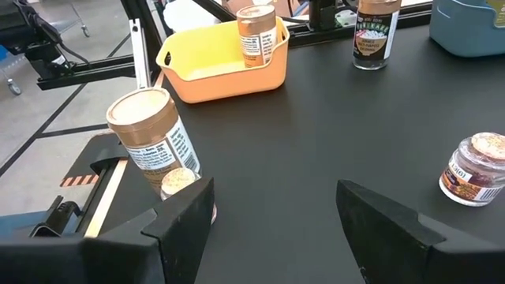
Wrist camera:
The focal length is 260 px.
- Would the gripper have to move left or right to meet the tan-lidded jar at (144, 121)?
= left
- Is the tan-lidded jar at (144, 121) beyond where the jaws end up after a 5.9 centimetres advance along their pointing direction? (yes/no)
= yes
